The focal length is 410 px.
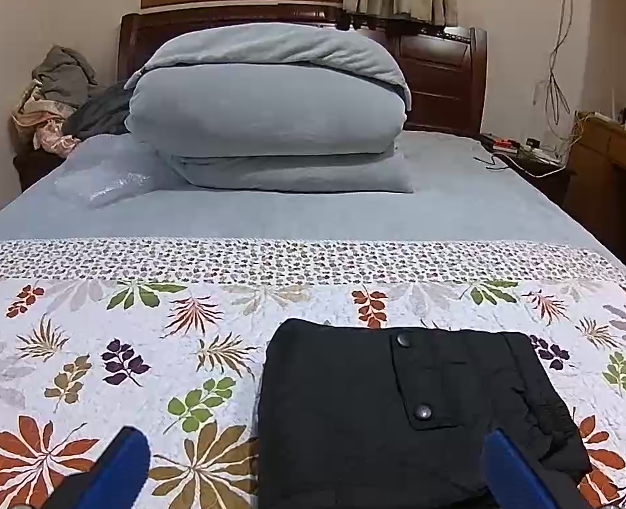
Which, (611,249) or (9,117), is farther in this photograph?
(611,249)

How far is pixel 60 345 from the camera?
19.45 inches

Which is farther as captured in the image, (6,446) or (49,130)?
(49,130)

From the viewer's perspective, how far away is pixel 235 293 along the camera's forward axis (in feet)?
2.151

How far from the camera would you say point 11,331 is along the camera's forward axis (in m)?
0.501

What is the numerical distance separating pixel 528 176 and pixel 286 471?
198.3 cm

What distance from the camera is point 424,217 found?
3.158 feet

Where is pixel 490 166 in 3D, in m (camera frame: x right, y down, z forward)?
(0.688, -0.366, 1.478)

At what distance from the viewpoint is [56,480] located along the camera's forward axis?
0.304 meters

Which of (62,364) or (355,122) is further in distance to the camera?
(355,122)

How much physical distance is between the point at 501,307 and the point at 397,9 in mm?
1582

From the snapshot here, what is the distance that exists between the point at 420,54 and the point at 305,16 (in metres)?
0.592

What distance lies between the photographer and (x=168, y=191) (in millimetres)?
1046

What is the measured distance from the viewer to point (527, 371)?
1.274 ft

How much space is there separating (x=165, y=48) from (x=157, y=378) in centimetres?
89.1

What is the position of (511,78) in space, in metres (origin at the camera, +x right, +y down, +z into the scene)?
(1.087, -1.029, 1.956)

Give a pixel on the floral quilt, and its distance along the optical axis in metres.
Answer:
(48, 361), 0.459 metres

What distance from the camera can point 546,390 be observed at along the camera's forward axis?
0.363 m
